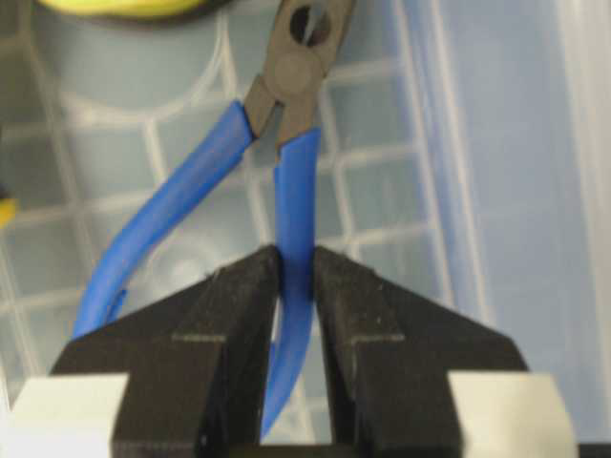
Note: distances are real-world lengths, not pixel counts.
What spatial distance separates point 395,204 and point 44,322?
11.7 centimetres

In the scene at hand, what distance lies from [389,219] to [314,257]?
5.6 centimetres

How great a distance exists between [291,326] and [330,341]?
25 millimetres

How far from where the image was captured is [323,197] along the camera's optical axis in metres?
0.191

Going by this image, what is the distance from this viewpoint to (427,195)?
7.50 inches

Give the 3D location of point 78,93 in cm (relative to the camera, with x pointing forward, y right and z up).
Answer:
(18.6, -6.7, 4.3)

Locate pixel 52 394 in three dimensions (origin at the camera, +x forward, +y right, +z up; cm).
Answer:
(7.7, -3.1, -1.9)

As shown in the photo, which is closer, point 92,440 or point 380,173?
point 92,440

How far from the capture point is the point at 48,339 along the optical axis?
0.197 meters

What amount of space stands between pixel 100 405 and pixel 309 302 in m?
0.076

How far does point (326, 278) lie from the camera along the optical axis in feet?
0.408

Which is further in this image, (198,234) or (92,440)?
(198,234)

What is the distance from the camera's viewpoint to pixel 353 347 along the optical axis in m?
0.090

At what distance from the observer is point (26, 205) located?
191 mm

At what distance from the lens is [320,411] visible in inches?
7.96

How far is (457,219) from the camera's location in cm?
19.1

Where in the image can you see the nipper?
(291, 77)
